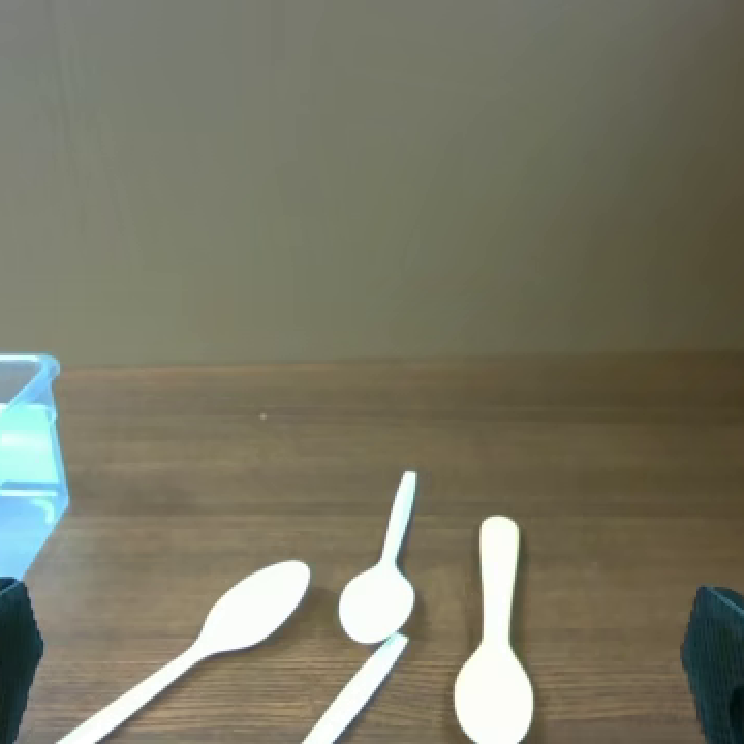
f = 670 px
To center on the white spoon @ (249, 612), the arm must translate left.
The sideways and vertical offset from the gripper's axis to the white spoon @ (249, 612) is 0.058m left and 0.184m down.
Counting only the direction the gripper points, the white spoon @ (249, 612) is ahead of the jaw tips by 0.188m.
